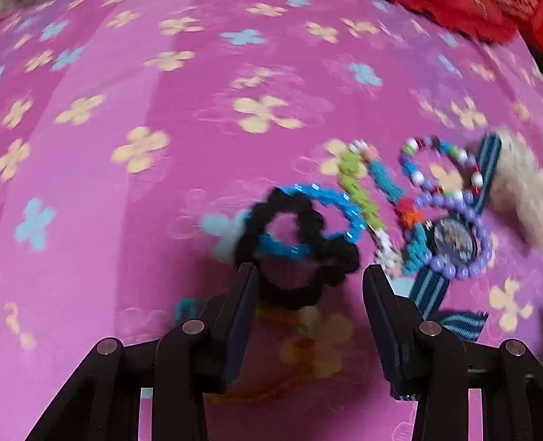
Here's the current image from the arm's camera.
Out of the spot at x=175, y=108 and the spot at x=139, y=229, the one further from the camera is the spot at x=175, y=108.
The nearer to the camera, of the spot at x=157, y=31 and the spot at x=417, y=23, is the spot at x=157, y=31.
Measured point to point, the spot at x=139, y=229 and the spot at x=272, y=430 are 0.133 metres apart.
